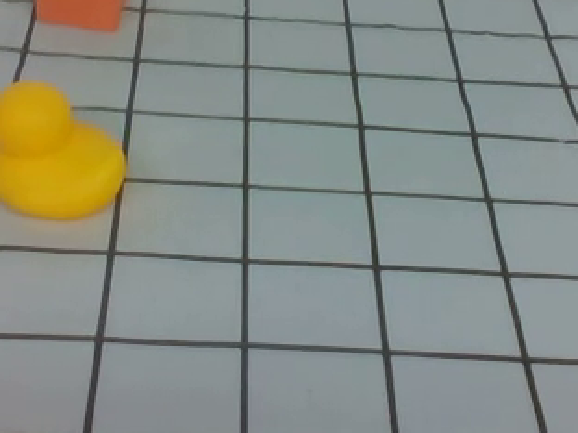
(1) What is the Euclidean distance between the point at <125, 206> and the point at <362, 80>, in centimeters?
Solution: I get 12.5 cm.
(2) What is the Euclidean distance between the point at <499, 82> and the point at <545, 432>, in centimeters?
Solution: I get 17.7 cm.
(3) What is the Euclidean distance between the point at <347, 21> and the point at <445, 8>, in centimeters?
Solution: I get 5.0 cm.
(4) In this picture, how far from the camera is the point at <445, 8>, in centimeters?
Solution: Its depth is about 51.6 cm.
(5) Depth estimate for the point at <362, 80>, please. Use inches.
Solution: It's 18.5 in away.
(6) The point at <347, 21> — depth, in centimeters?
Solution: The point at <347, 21> sits about 49.9 cm away.
